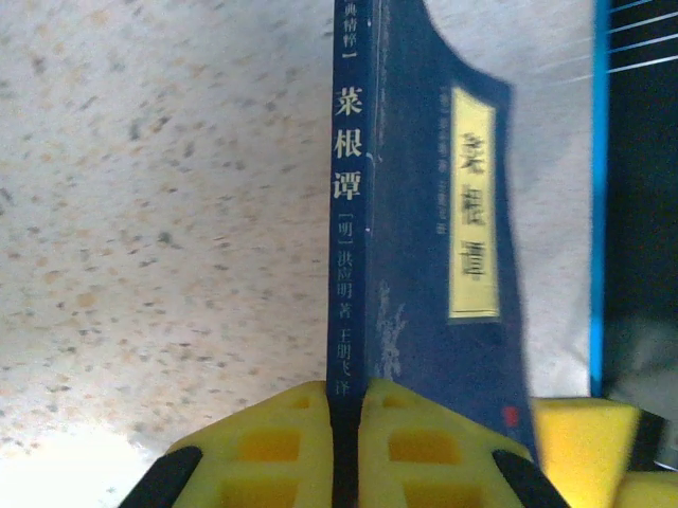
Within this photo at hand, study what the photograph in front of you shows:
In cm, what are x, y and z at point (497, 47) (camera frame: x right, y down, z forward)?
(9.6, -12.5, 24.7)

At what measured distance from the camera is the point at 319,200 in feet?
0.539

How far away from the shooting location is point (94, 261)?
11.2 centimetres

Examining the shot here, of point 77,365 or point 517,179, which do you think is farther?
point 517,179

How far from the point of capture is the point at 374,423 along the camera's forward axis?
70mm

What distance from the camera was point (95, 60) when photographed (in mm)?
109

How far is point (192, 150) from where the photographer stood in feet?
0.420

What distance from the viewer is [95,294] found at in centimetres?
11.3

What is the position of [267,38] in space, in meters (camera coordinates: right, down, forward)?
(-0.025, -0.075, 0.143)

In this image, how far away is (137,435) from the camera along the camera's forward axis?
0.124m

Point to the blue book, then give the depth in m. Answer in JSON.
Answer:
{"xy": [424, 265], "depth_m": 0.142}

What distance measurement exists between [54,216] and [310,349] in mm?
101

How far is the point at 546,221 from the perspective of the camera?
317 mm

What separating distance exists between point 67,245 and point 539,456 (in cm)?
19.2

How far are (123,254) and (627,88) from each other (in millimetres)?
463

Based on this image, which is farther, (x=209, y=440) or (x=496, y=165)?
(x=496, y=165)

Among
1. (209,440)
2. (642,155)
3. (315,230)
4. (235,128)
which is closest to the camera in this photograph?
(209,440)
